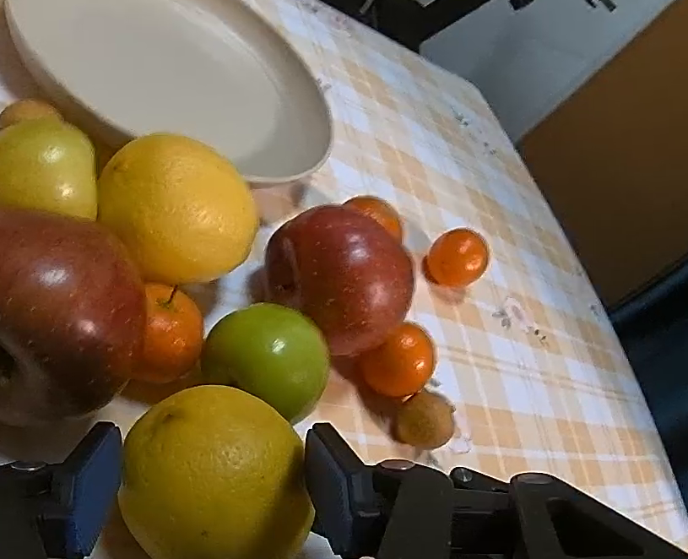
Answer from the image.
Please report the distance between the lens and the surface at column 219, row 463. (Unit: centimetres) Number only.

14.2

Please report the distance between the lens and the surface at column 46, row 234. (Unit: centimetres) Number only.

14.3

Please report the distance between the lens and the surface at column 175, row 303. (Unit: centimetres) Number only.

20.1

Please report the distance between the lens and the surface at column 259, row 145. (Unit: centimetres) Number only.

33.4

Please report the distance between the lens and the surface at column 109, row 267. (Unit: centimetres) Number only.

15.3

